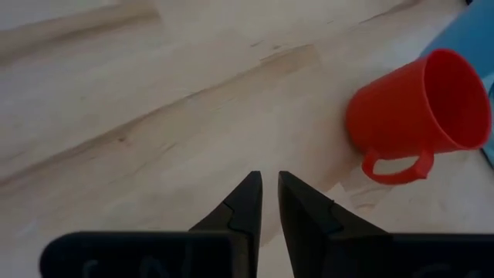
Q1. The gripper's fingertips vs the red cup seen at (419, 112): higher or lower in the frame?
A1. lower

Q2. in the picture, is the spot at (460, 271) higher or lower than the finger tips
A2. lower

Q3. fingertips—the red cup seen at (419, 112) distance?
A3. approx. 0.147 metres

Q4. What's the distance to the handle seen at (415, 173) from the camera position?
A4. approx. 0.185 metres

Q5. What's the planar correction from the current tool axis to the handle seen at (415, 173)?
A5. right 0.114 metres, down 0.030 metres

